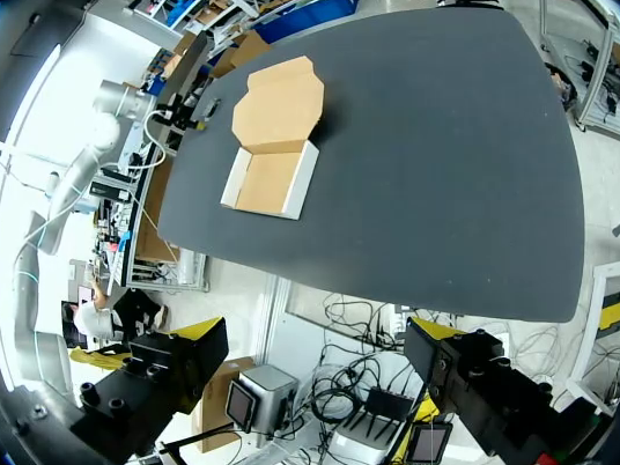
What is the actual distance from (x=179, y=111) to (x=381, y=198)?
72.1 cm

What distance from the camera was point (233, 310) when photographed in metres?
1.560

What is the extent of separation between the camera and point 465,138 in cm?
29.6

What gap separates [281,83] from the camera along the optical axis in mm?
433

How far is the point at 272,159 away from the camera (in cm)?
51.5

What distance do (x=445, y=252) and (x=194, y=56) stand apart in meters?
2.652

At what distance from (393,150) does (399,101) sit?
108 millimetres

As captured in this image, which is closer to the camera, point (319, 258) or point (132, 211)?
point (319, 258)

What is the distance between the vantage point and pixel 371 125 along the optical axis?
1.288 ft

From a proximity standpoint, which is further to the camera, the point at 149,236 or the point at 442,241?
the point at 149,236

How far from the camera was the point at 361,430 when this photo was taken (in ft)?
2.359

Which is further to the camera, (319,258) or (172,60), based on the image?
(172,60)

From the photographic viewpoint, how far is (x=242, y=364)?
126.7 cm

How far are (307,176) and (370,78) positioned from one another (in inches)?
9.88

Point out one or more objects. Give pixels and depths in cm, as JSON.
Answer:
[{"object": "box", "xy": [277, 138], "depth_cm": 46.2}]

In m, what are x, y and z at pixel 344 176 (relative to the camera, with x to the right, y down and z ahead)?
(0.057, -0.095, 0.403)

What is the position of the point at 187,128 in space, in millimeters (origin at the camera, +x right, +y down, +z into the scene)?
(-519, -439, 874)

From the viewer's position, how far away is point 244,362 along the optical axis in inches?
51.46
